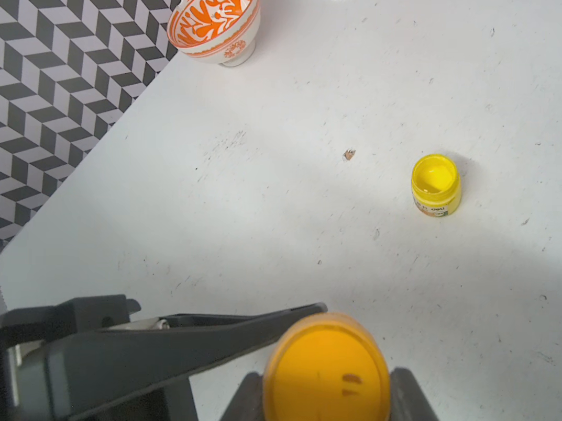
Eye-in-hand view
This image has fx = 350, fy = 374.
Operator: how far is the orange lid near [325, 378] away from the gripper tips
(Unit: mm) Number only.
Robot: 8
